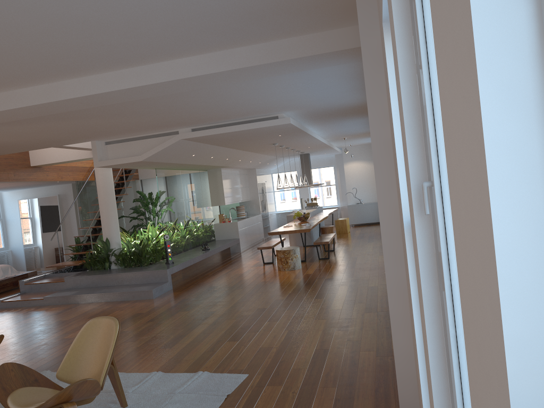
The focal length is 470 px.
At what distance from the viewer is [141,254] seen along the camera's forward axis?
29.8ft

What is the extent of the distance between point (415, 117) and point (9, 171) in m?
9.27

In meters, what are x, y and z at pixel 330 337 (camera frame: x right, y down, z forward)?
(0.59, 1.36, 4.79)

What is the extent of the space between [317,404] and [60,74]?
11.5ft

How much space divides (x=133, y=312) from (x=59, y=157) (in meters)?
4.12

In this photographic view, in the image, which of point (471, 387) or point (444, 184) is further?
point (444, 184)

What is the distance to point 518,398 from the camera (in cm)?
39

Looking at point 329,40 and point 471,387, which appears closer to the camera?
point 471,387

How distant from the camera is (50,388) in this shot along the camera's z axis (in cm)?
342

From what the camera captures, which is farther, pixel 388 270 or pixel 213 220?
pixel 213 220

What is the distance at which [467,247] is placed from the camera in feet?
1.69

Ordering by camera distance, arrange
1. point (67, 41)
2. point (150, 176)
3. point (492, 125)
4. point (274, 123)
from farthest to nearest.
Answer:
point (150, 176), point (274, 123), point (67, 41), point (492, 125)

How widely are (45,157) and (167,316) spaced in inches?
195

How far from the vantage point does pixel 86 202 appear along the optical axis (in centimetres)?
1133

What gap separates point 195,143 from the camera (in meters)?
8.22

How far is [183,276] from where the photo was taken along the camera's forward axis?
376 inches

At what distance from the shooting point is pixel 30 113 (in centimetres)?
486

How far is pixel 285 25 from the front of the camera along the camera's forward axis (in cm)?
360

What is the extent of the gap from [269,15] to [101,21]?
1143mm

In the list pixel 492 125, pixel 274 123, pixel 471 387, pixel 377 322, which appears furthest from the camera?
pixel 274 123

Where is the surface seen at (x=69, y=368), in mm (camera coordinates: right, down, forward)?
(-1512, 1233, 3523)

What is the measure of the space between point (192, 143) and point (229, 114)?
1564mm

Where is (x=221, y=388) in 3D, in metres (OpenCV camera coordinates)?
(-0.41, 1.50, 3.84)
